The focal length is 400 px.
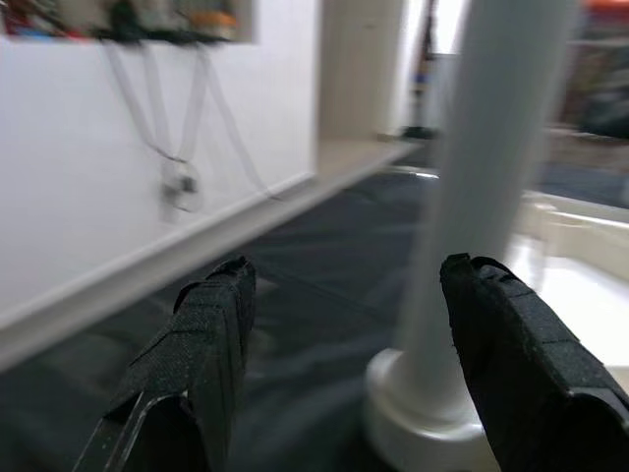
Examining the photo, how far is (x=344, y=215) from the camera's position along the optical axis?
0.454 meters

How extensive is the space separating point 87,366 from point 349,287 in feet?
0.635

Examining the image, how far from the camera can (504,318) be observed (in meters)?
0.072

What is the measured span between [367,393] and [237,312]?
17.7 cm

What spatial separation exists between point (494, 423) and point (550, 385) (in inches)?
0.75

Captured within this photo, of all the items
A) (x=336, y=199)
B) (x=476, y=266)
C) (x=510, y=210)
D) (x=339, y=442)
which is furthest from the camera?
(x=336, y=199)

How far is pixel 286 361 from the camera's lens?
10.01 inches

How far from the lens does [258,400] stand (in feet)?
0.742

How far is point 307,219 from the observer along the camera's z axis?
0.442 metres

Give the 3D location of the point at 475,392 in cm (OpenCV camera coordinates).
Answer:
(3.4, 3.3, 8.2)

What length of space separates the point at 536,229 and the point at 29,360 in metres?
0.401

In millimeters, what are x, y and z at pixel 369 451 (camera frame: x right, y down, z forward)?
(29, 112, 202)

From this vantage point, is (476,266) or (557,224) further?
(557,224)

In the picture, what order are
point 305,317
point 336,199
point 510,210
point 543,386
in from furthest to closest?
point 336,199 > point 305,317 > point 510,210 > point 543,386

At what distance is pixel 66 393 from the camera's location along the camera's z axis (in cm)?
22.0

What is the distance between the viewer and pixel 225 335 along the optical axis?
0.074m

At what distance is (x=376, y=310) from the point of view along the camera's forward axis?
12.05 inches

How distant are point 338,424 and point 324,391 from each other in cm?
2.3

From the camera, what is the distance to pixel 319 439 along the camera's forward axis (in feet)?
0.681

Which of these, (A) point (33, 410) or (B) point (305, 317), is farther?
(B) point (305, 317)

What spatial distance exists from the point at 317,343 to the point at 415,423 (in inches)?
4.34

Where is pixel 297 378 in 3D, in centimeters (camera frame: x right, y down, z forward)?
(-0.9, 8.9, 24.3)

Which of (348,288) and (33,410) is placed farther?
(348,288)
